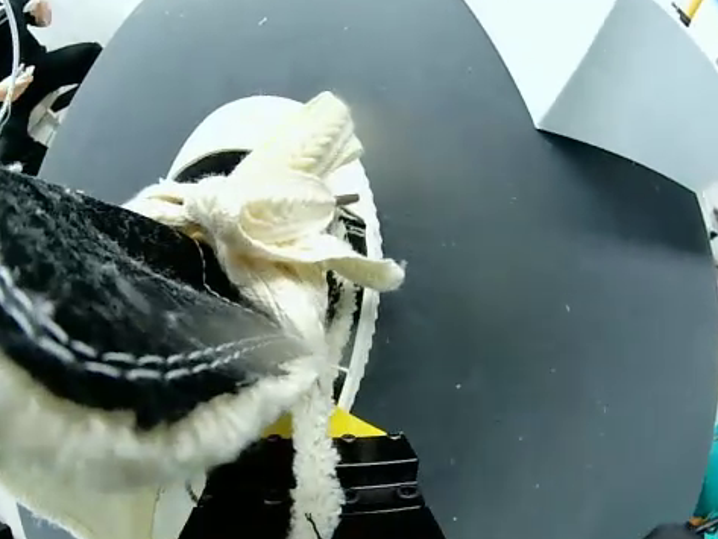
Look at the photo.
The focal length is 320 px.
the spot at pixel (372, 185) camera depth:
0.17 m
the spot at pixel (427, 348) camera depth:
0.15 m
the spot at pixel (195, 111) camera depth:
0.18 m
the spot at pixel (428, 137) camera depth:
0.18 m
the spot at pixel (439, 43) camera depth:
0.21 m
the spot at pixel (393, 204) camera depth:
0.16 m
